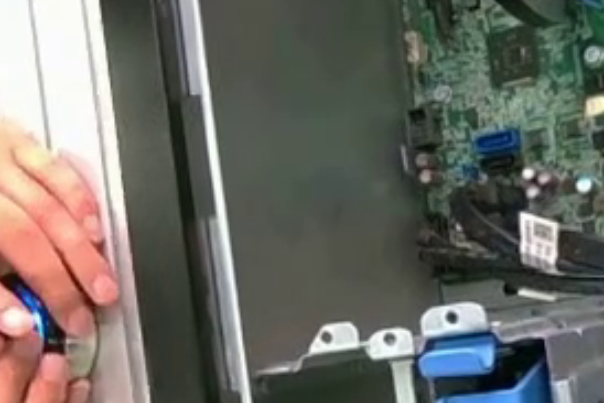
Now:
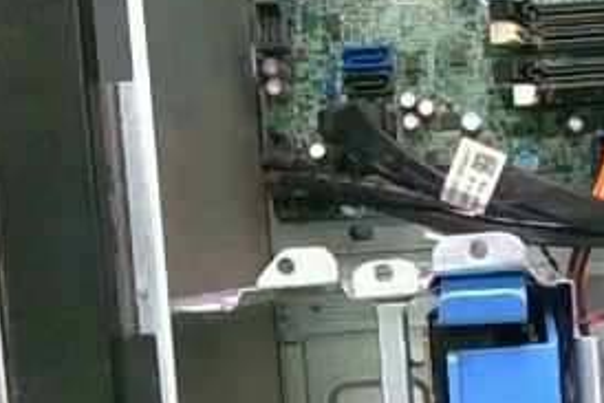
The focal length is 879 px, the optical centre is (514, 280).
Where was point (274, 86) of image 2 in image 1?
[425, 176]
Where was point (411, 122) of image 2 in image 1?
[532, 192]
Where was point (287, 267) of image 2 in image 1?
[327, 338]
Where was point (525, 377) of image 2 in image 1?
out of view
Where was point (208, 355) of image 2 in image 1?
[356, 400]
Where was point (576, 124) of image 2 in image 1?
out of view
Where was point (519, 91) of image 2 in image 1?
out of view
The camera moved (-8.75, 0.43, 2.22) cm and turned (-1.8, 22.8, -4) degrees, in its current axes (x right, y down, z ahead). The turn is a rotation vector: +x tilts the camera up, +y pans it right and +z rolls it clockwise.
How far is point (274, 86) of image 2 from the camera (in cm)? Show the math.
Match in image 1: (425, 176)
Lens distortion: small
With the camera's turn undone = (425, 176) rotated by (1.8, -22.8, 4) degrees = (44, 112)
Parallax in x = 44 − 274 = -230 px
Pixels from centre = 44 − 514 = -470 px
Depth = (focal length × move right − pixels from centre × move ahead) / parallax = (879 × (-8.75) − (-470) × 2.22) / (-230) = (-7691.25 − (-1043.4)) / (-230) = -6647.85 / (-230) = 28.9 cm
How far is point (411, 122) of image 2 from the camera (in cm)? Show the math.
Match in image 1: (532, 192)
Lens distortion: small
With the camera's turn undone = (532, 192) rotated by (1.8, -22.8, 4) degrees = (173, 145)
Parallax in x = 173 − 411 = -238 px
Pixels from centre = 173 − 514 = -341 px
Depth = (focal length × move right − pixels from centre × move ahead) / parallax = (879 × (-8.75) − (-341) × 2.22) / (-238) = (-7691.25 − (-757.02)) / (-238) = -6934.23 / (-238) = 29.1 cm
